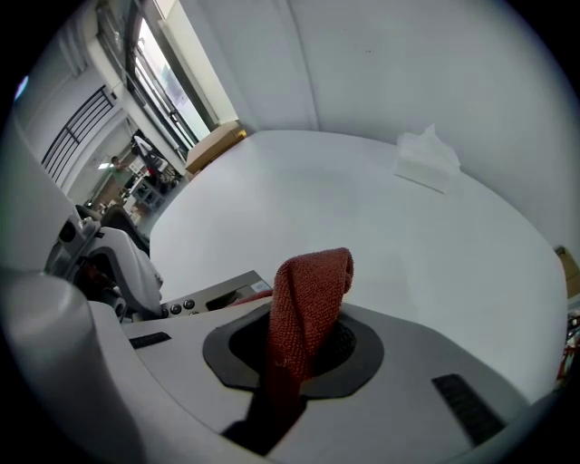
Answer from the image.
Next: depth of the spot at (x=202, y=143) minus depth of the spot at (x=270, y=199). Give it in inches. No need to be exact.
11 inches.

From the camera's point of view, is the spot at (x=202, y=195) or the spot at (x=261, y=236) farther away?
The spot at (x=202, y=195).

the spot at (x=242, y=158) vs the spot at (x=262, y=201), which is further away
The spot at (x=242, y=158).

